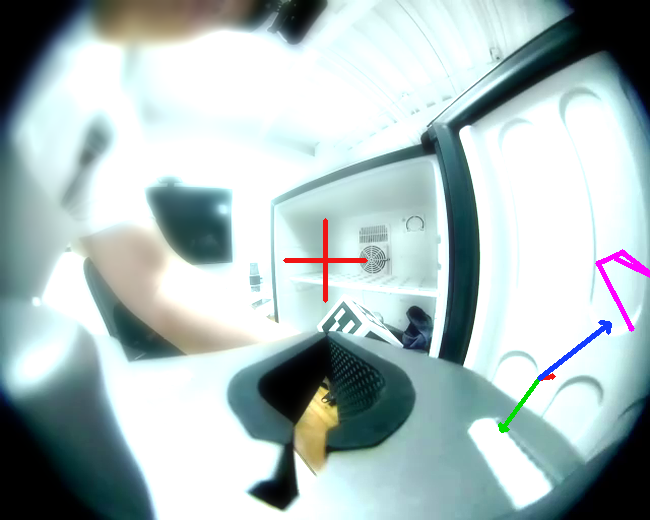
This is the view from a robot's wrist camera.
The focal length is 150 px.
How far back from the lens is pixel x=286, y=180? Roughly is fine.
Looks like 202cm.
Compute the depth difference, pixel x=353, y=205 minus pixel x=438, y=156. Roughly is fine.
Pixel x=353, y=205 is 25cm farther back.
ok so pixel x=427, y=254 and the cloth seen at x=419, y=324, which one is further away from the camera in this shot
pixel x=427, y=254
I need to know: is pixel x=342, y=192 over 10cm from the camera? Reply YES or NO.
YES.
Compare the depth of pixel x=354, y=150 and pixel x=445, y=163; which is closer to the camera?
pixel x=445, y=163
